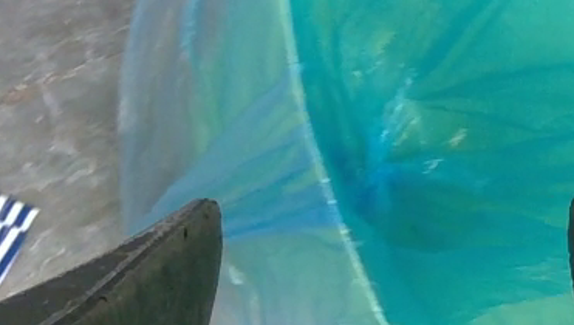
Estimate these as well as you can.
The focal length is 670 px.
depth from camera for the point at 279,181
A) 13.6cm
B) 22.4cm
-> B) 22.4cm
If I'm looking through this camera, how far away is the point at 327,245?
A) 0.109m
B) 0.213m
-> B) 0.213m
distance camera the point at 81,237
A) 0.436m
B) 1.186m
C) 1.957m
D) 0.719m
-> A) 0.436m
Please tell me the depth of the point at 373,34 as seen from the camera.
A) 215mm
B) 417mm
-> B) 417mm
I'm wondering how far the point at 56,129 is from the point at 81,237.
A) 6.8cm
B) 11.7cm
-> A) 6.8cm
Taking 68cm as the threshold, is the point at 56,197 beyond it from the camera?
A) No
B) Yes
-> A) No
